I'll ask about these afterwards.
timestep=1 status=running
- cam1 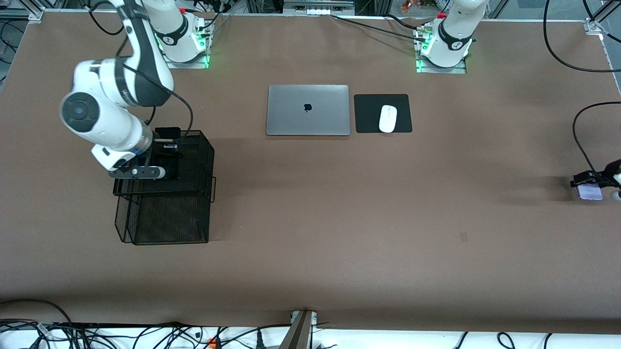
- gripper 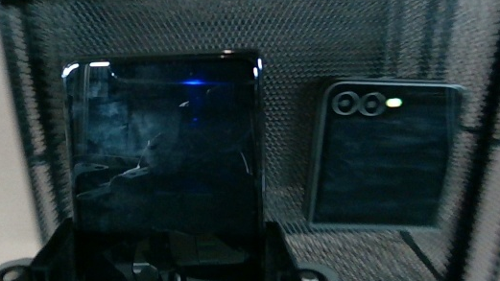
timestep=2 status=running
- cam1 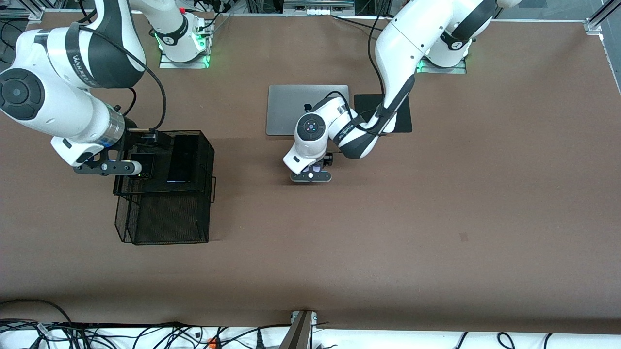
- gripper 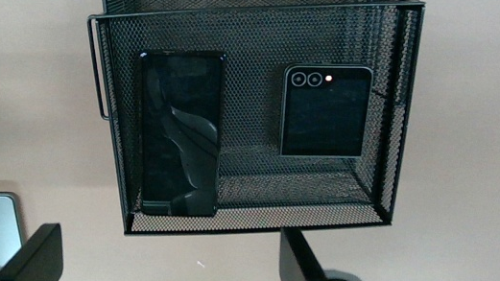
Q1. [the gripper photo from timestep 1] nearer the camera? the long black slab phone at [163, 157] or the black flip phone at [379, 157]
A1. long black slab phone

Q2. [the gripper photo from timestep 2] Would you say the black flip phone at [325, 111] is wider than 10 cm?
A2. no

